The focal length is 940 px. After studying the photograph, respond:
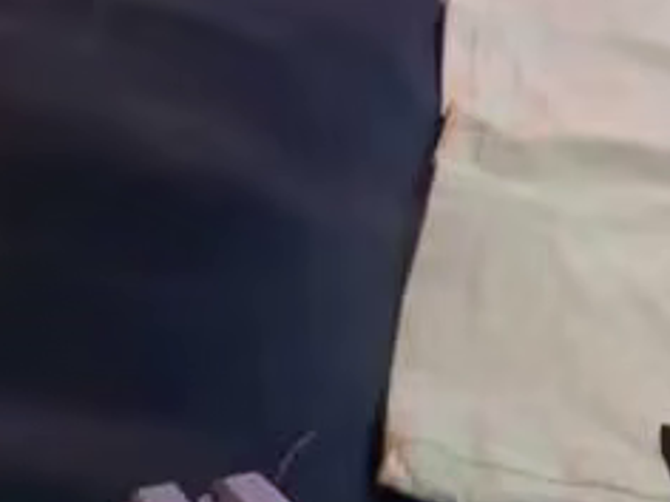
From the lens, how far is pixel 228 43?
0.379 m

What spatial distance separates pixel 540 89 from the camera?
1.302 ft

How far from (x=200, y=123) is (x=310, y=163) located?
4.1 cm

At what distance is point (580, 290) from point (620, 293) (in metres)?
0.015

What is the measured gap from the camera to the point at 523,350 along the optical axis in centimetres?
27.5

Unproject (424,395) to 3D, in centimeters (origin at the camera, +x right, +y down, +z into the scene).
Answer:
(2.5, 4.0, 25.7)

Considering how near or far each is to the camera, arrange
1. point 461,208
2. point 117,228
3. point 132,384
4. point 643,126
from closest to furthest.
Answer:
1. point 132,384
2. point 117,228
3. point 461,208
4. point 643,126

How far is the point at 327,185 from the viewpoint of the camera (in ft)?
1.059

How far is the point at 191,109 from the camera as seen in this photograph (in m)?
0.341

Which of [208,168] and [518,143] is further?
[518,143]

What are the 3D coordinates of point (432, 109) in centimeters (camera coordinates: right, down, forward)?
(4.0, -5.7, 37.3)

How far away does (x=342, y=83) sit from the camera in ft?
1.226

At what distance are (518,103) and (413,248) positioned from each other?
11.2 cm

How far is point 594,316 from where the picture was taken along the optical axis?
0.292 metres

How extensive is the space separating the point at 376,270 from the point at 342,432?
0.065 metres

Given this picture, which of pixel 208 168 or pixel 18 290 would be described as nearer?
pixel 18 290

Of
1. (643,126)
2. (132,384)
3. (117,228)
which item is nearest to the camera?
(132,384)

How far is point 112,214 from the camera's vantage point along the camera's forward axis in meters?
0.293

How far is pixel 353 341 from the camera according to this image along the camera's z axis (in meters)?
0.271

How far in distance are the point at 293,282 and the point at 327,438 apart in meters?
0.058

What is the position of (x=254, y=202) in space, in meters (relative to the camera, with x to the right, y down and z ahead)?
(-0.025, -0.016, 0.309)

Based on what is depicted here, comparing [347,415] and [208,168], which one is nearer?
[347,415]

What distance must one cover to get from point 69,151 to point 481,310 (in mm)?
141
